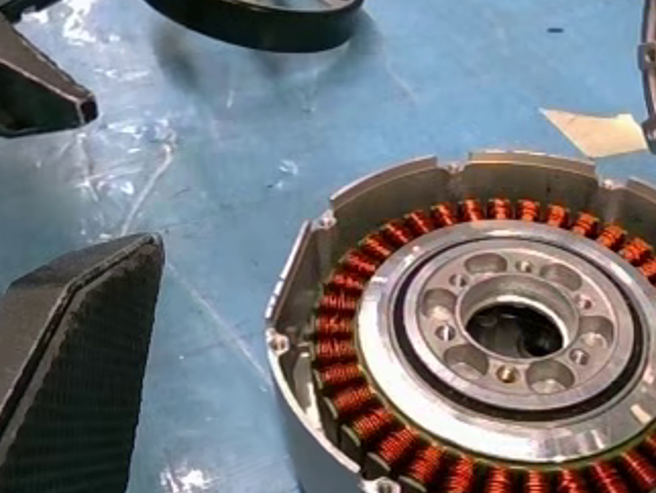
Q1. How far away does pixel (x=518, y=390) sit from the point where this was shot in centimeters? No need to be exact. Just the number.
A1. 14

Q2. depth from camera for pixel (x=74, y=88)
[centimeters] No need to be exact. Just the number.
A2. 13

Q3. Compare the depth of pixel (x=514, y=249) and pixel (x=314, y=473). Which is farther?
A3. pixel (x=514, y=249)

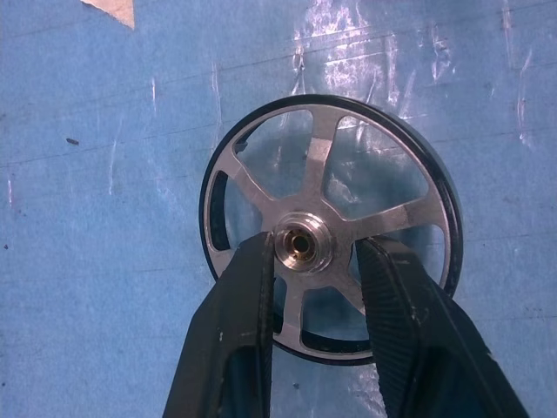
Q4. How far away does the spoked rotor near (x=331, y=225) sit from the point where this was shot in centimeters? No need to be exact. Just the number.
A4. 11

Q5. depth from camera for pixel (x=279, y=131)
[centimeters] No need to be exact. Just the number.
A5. 13

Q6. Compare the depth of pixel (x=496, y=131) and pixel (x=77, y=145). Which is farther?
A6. pixel (x=77, y=145)

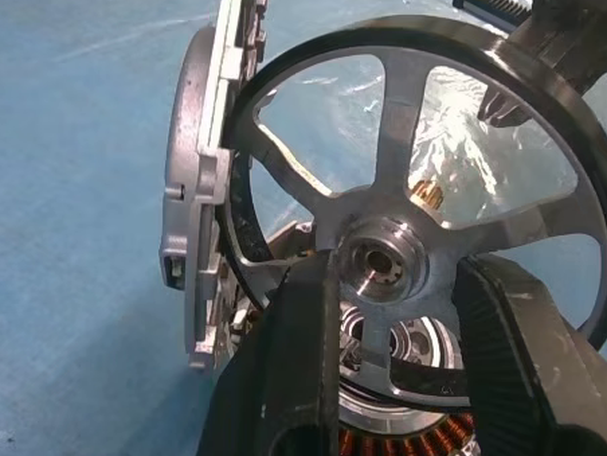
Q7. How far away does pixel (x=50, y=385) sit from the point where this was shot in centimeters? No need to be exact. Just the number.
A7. 15

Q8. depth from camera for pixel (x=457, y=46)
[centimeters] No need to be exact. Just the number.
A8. 8

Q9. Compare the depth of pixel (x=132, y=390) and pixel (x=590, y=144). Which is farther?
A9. pixel (x=132, y=390)

